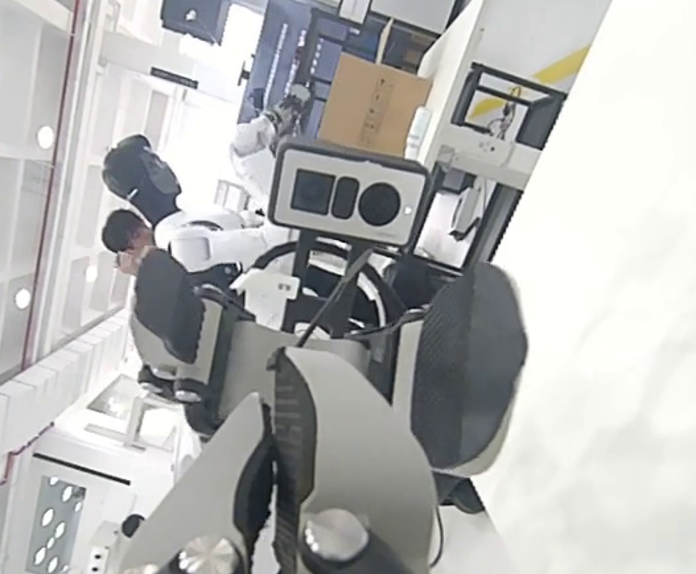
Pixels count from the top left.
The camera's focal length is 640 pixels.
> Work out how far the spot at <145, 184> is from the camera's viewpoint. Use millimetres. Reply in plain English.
The spot at <145, 184> has a depth from the camera of 1865 mm.
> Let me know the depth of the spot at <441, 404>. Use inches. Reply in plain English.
The range from the camera to the spot at <441, 404> is 7.0 in.
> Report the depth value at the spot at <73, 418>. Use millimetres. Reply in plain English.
The depth of the spot at <73, 418> is 5377 mm.
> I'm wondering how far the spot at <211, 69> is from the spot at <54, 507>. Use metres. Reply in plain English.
The actual distance between the spot at <54, 507> and the spot at <211, 69> is close to 4.024 m.
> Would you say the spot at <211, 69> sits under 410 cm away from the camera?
no
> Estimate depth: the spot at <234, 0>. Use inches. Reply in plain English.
Measured from the camera, the spot at <234, 0> is 177.9 in away.
